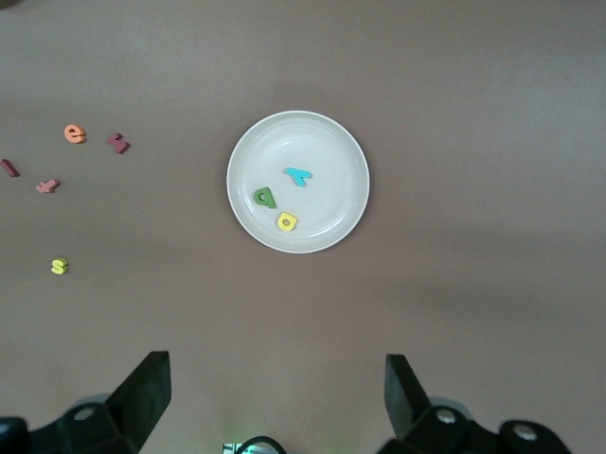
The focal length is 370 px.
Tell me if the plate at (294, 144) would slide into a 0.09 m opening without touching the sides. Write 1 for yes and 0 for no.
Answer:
0
